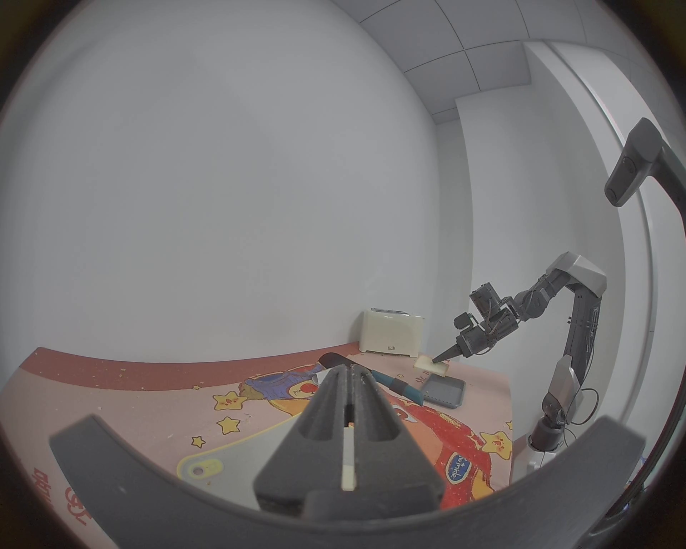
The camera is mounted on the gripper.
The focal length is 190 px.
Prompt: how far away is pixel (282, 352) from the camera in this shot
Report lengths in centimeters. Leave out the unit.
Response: 53

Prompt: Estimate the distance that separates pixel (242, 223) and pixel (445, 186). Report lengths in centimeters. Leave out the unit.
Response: 176

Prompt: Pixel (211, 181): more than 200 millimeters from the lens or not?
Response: yep

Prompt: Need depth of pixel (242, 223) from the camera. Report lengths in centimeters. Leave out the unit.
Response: 43

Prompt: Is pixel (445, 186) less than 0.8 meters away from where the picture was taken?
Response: nope

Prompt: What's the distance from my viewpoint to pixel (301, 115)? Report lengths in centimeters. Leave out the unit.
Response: 52

